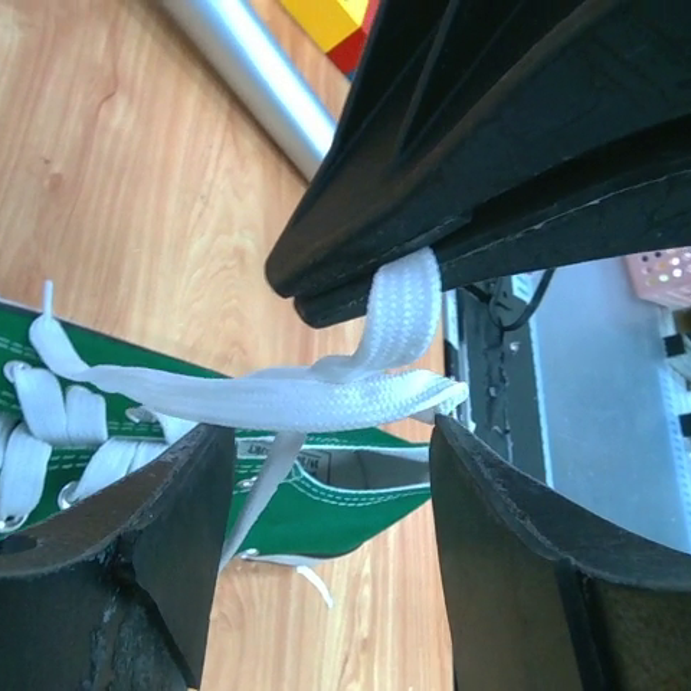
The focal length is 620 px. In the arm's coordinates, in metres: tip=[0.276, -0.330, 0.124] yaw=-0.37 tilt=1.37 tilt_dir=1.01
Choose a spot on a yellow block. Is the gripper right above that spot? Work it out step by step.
Yellow block: pixel (328, 28)
Where the gripper would land: (332, 424)
Error right in the image: about 0.087 m
Error up in the image: about 0.300 m
Image right, in the arm's axes = (cos(yaw), sin(yaw)) = (cos(-0.37), sin(-0.37)) = (0.932, -0.362)
Image up, in the arm's axes = (-sin(yaw), cos(yaw)) = (0.362, 0.932)
Move = error right * image right + error up * image up = 0.087 * (0.932, -0.362) + 0.300 * (0.362, 0.932) = (0.190, 0.248) m
Target = tip + move = (0.276, -0.330) + (0.190, 0.248) = (0.466, -0.082) m
Distance to move = sqrt(0.190^2 + 0.248^2) = 0.312 m
Lined up (within 0.02 m)? 0.312 >= 0.02, so no
